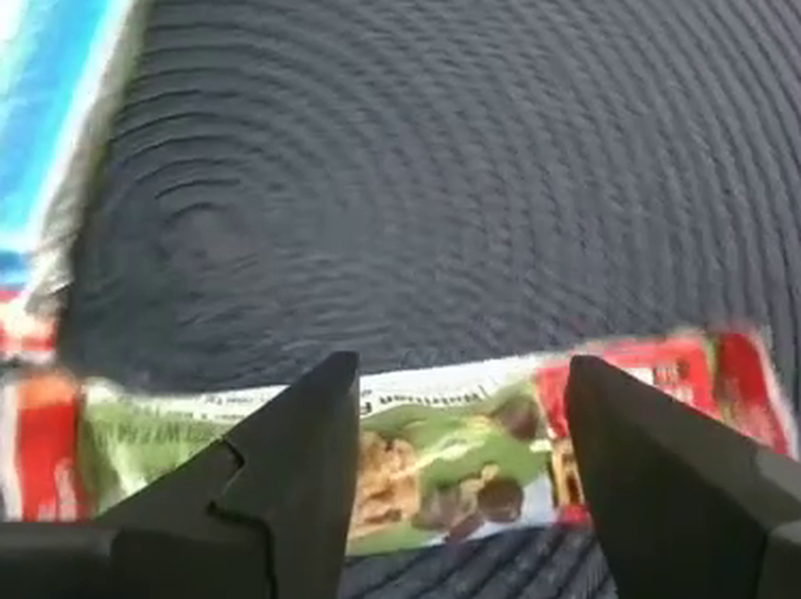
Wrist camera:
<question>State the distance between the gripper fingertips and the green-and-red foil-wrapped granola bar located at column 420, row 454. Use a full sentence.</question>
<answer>Measured from the fingertips, the green-and-red foil-wrapped granola bar located at column 420, row 454 is 1.5 cm away.</answer>
